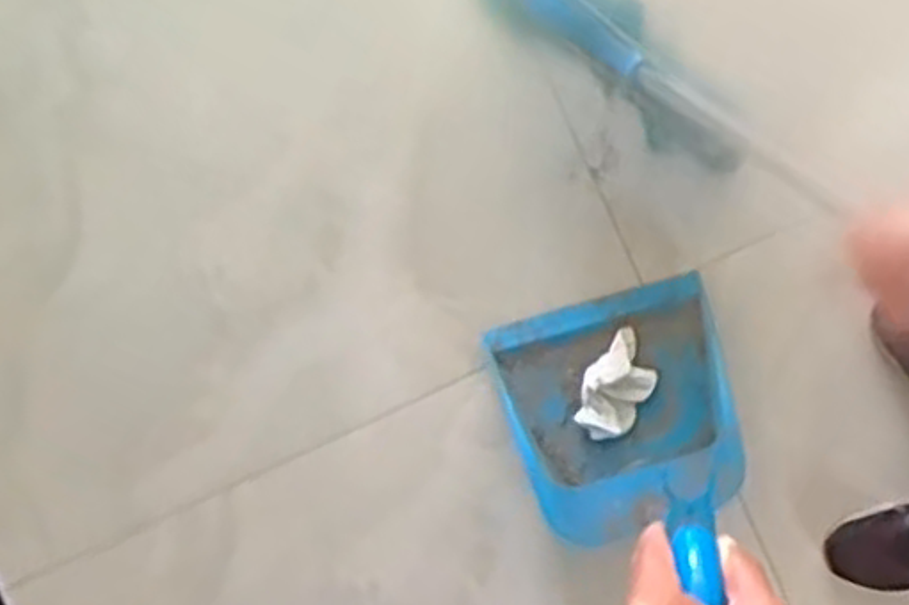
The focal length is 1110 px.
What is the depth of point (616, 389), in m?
1.160
